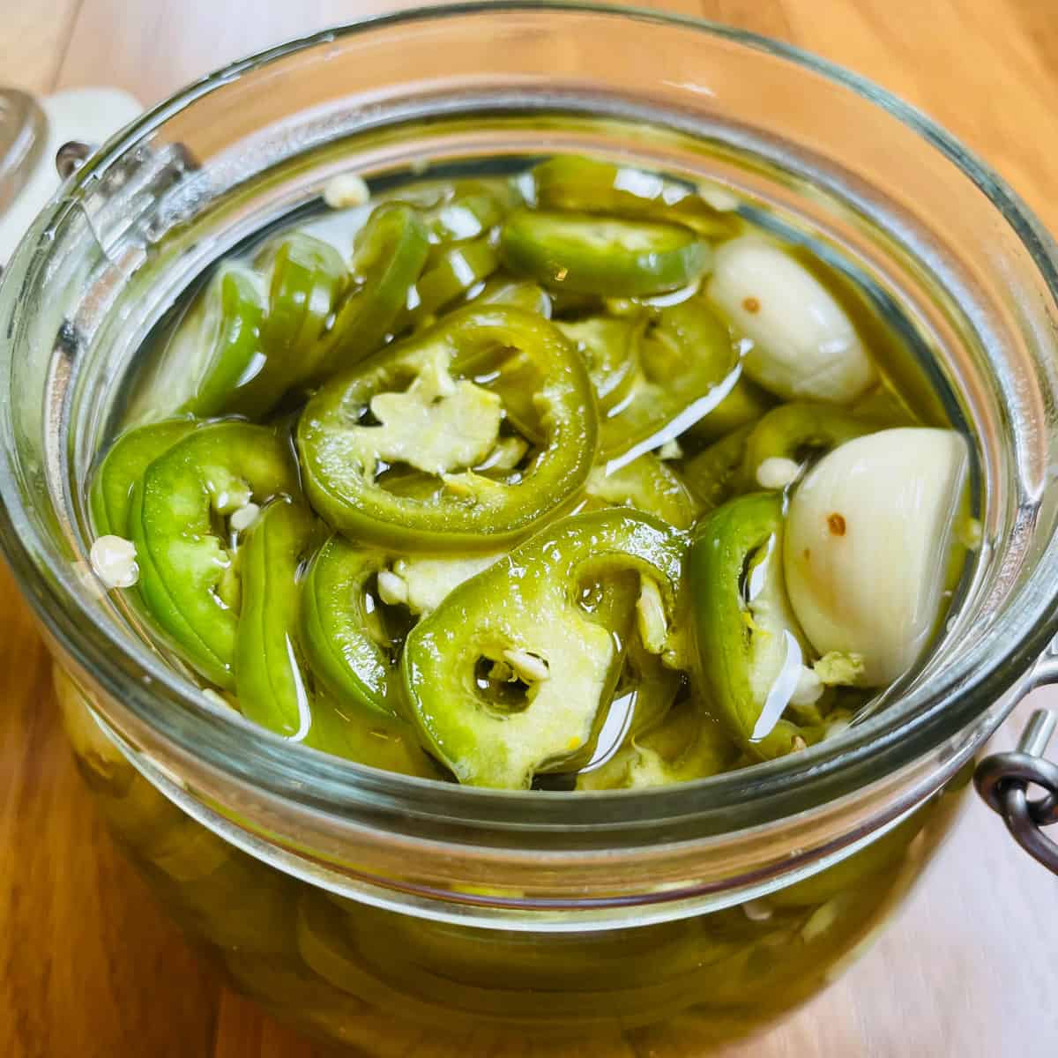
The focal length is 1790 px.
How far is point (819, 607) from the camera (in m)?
0.164
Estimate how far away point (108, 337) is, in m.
0.184
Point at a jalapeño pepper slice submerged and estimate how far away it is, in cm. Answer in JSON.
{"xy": [448, 435], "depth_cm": 17.2}
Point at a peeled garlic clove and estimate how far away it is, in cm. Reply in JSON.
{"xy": [875, 546], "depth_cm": 16.3}
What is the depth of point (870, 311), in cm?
19.1
